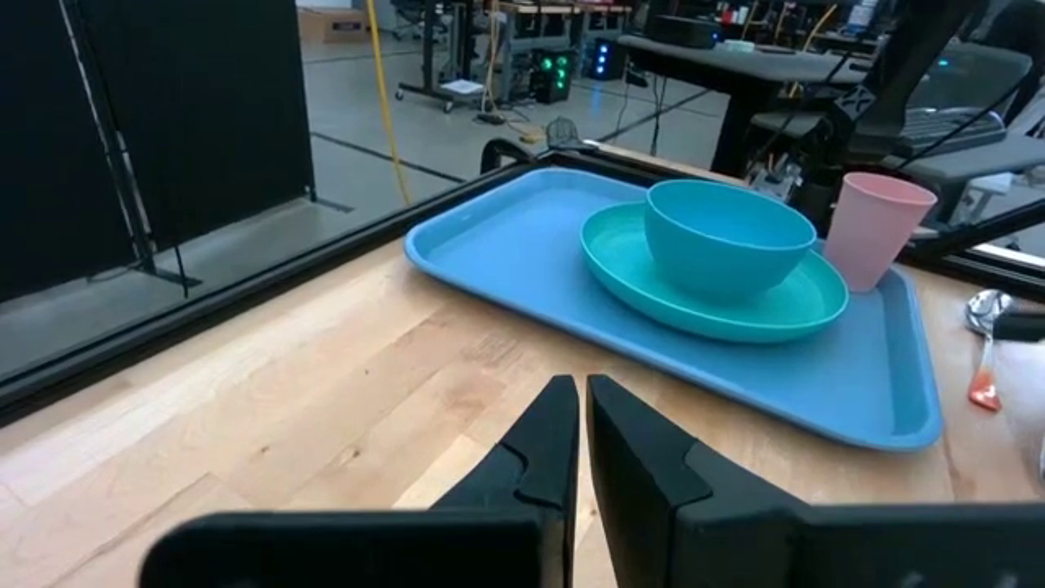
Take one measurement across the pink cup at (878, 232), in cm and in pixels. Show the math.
Actual size ≈ 7.3 cm
Opposite edges: (838, 203), (900, 248)
Size in the image = √((900 − 838)² + (248 − 203)²) = 77 px
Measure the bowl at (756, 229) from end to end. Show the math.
Actual size ≈ 12.7 cm
Opposite edges: (646, 226), (802, 258)
Size in the image = √((802 − 646)² + (258 − 226)²) = 159 px
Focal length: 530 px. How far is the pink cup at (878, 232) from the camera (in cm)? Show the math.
Distance = focal length × actual size / size in the image = 530 × 7.3 / 77 = 50.2 cm
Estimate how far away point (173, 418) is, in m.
0.309
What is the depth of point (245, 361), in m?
0.358
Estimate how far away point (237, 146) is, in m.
2.138
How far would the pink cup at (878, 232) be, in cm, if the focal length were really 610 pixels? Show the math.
Distance = focal length × actual size / size in the image = 610 × 7.3 / 77 = 57.8 cm
